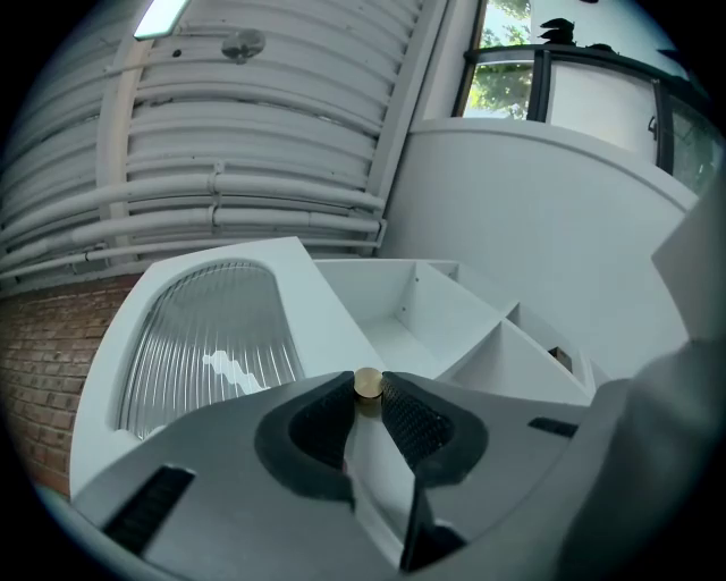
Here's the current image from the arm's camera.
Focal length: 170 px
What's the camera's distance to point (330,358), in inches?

5.1 in

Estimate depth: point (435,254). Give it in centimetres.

99.7 cm

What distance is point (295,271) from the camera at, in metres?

0.202 m

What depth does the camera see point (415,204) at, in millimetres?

1080 mm

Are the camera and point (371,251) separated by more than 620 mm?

yes

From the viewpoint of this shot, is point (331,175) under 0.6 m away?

no

